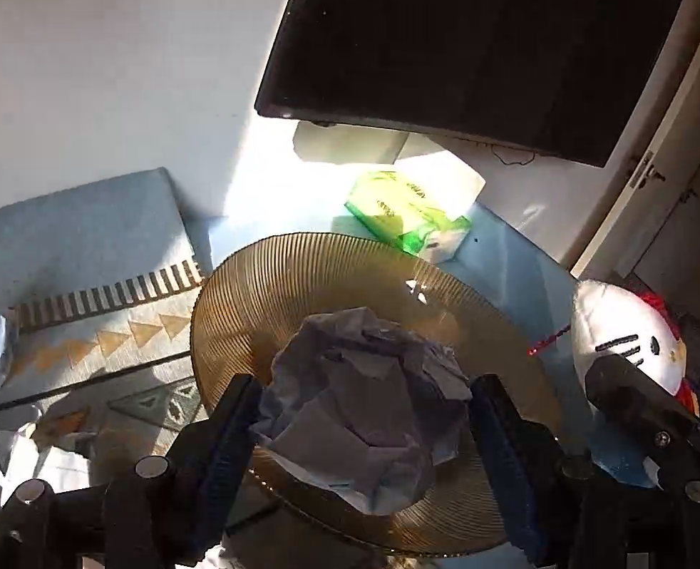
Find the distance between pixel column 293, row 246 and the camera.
333 mm.
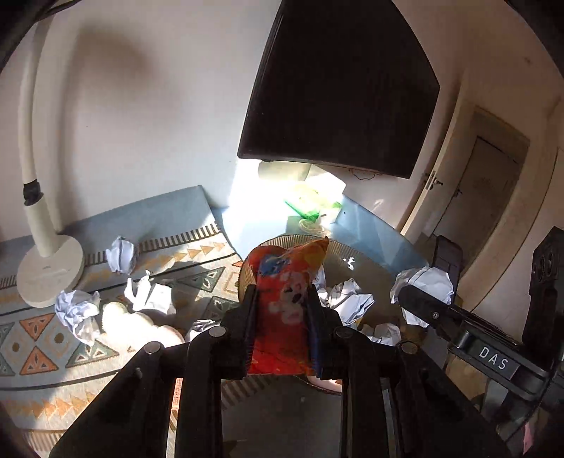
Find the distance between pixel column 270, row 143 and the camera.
353 mm.
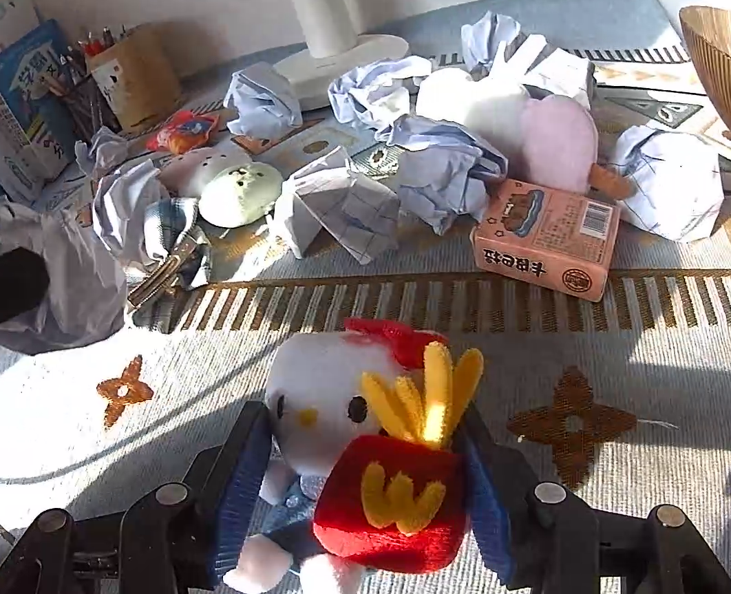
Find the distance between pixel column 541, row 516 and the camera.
67 mm.
